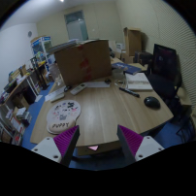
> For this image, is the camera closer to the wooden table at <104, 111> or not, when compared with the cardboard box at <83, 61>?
yes
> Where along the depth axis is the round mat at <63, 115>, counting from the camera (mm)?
443 mm
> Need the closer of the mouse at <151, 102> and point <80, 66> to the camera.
the mouse at <151, 102>
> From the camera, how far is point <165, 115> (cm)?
32.4 cm
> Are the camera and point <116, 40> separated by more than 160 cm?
yes
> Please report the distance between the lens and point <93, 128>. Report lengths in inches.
14.4 in
